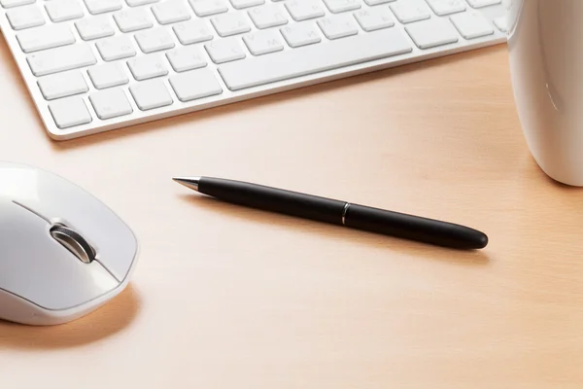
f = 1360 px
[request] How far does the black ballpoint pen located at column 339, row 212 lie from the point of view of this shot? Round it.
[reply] The black ballpoint pen located at column 339, row 212 sits about 57 cm away.
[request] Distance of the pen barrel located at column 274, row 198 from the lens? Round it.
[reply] Around 58 cm.
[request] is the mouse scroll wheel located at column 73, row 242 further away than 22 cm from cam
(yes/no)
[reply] Yes
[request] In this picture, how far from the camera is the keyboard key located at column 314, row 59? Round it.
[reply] It's roughly 65 cm from the lens.
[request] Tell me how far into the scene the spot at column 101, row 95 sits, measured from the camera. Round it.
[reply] Roughly 62 cm from the viewpoint.
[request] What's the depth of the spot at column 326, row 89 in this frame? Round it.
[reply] About 65 cm.
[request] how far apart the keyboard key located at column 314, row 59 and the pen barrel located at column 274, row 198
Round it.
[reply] Approximately 10 cm.
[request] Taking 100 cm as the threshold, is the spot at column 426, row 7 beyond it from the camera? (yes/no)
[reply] No
